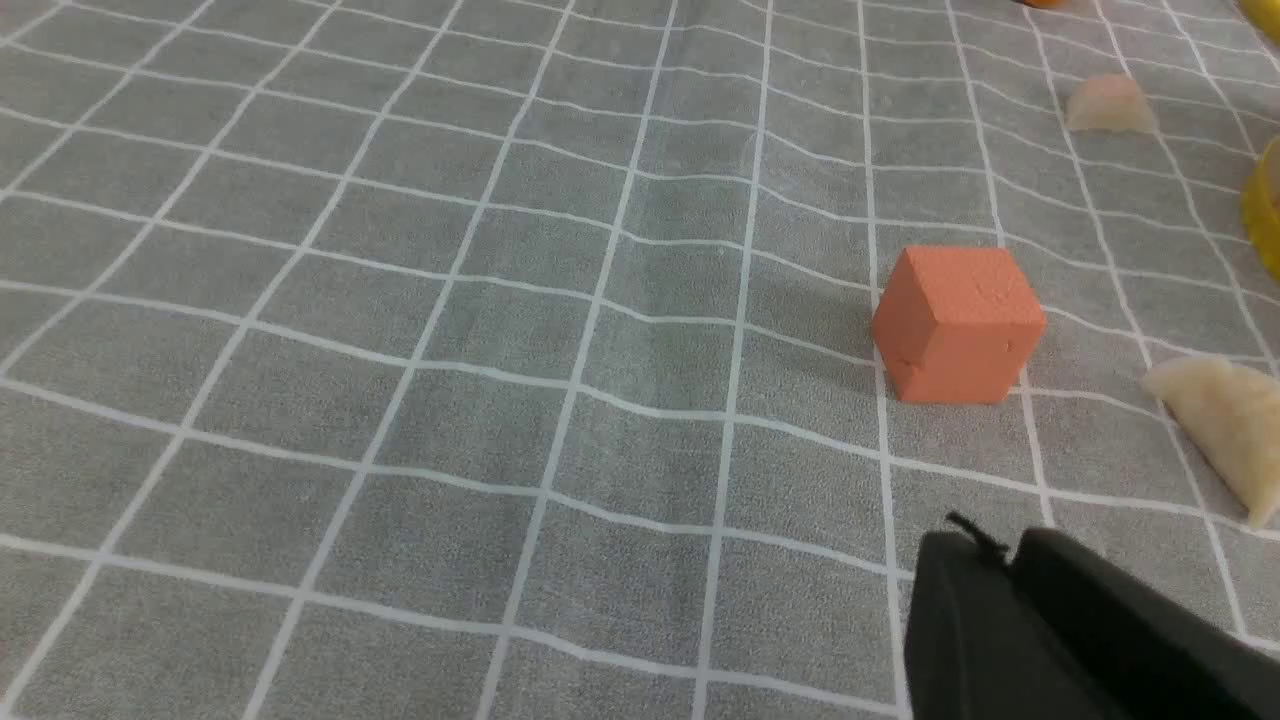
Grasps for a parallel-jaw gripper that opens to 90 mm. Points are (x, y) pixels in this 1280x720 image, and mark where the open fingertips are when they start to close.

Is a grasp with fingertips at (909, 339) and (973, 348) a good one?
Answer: No

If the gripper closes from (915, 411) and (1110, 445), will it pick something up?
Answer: No

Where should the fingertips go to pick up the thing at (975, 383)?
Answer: [[823, 341], [1060, 352]]

